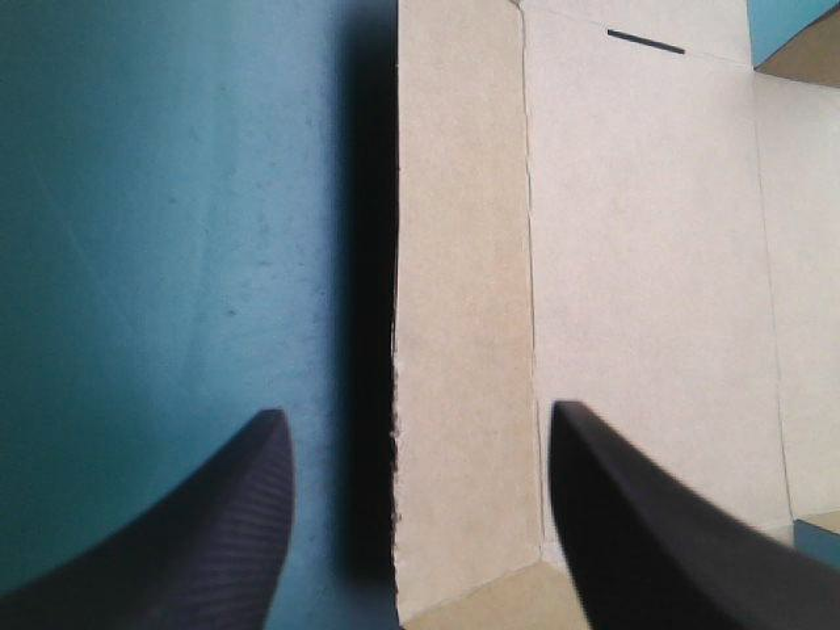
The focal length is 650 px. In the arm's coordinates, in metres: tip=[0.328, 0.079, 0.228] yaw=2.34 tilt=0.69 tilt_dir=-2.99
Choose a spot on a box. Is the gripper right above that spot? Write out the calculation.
Box: at (629, 261)
Spot straight below the gripper: (249, 430)
Error right in the picture: about 0.204 m
Error up in the picture: about 0.083 m
Picture right, in the arm's axes = (cos(yaw), sin(yaw)) = (cos(2.34), sin(2.34)) = (-0.696, 0.718)
Picture up, in the arm's axes = (-sin(yaw), cos(yaw)) = (-0.718, -0.696)
Move = error right * picture right + error up * picture up = 0.204 * (-0.696, 0.718) + 0.083 * (-0.718, -0.696) = (-0.202, 0.089) m
Target = tip + move = (0.328, 0.079) + (-0.202, 0.089) = (0.126, 0.168) m
Length of the move = sqrt((-0.202)^2 + 0.089^2) = 0.221 m
Lined up (within 0.02 m)? 0.221 >= 0.02, so no
